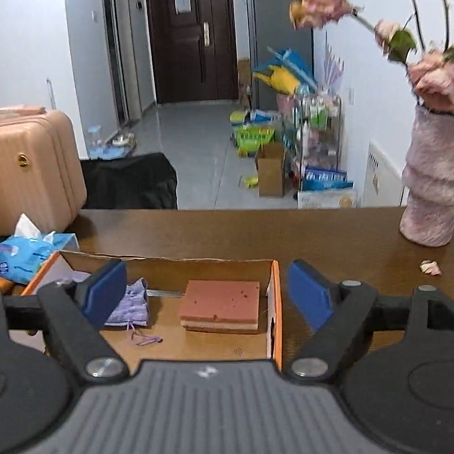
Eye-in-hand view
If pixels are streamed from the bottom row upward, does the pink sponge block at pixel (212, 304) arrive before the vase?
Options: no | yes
yes

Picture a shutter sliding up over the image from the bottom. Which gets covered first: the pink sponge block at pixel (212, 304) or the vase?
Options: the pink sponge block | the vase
the pink sponge block

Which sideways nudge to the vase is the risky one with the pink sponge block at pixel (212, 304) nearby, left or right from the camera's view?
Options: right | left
left

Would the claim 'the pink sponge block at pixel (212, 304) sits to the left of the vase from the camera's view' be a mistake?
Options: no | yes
no

